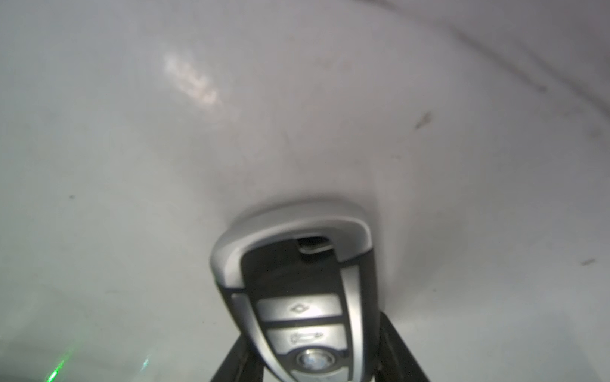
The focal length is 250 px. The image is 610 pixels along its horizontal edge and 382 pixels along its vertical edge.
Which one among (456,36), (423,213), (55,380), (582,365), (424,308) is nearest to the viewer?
(456,36)

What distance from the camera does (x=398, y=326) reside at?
3.79 inches

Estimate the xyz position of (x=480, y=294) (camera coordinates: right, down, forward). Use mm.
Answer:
(58, 32, 83)

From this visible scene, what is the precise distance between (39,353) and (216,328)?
0.09 metres

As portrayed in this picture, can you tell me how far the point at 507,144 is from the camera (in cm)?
4.9

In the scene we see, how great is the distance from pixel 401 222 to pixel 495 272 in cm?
3.8

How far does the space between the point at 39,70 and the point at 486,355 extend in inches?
6.56

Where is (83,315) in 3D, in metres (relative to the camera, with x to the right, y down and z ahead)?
(-0.081, 0.042, 0.095)

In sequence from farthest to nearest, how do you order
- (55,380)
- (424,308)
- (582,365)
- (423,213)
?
(55,380) > (582,365) > (424,308) > (423,213)

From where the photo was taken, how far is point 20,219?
0.06 meters

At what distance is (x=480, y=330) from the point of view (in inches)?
3.85

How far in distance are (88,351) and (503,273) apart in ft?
0.55

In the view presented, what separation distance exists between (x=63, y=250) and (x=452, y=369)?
16.0 centimetres

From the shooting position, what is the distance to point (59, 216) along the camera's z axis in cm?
6.3

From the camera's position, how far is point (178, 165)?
0.05 metres

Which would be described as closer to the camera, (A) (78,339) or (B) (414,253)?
(B) (414,253)

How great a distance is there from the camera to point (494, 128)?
4.7 centimetres

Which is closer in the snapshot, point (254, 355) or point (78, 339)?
point (254, 355)

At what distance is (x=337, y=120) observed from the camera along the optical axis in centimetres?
4.7

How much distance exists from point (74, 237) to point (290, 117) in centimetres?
6.7

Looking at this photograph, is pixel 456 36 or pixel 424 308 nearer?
pixel 456 36

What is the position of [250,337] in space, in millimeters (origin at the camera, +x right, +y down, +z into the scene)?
(-15, 37, 69)

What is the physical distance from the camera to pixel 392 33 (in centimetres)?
3.8
